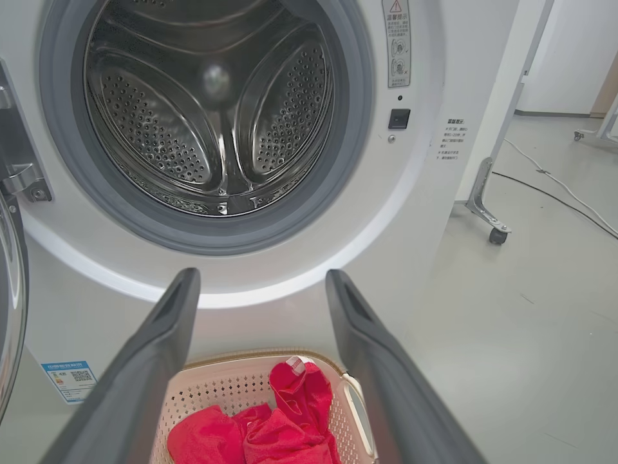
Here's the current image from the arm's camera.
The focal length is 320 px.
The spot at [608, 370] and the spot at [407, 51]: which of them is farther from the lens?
spot at [608, 370]
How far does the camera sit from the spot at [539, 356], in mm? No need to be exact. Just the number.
683
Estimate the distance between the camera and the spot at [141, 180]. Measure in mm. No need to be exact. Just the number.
357
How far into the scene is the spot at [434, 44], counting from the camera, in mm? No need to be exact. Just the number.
309
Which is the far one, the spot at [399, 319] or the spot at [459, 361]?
spot at [459, 361]
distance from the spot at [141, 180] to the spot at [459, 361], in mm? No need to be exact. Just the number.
650
